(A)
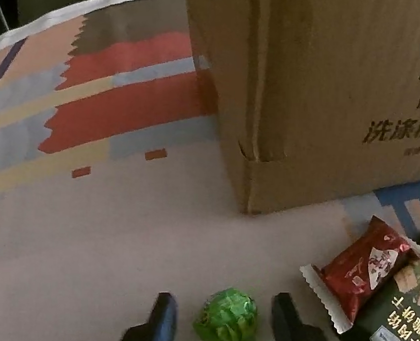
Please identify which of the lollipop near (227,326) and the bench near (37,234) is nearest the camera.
the lollipop

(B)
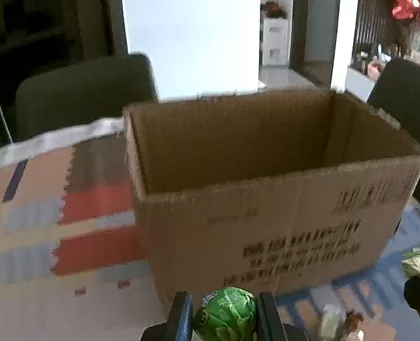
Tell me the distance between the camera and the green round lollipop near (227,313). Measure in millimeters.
99mm

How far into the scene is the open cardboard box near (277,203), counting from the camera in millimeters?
192mm

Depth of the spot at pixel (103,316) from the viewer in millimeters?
263mm

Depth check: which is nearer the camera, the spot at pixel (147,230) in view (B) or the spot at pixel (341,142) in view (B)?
the spot at pixel (147,230) in view (B)

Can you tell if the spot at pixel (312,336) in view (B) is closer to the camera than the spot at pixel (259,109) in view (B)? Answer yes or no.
yes

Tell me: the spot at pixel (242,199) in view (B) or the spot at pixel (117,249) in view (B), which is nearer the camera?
the spot at pixel (242,199) in view (B)

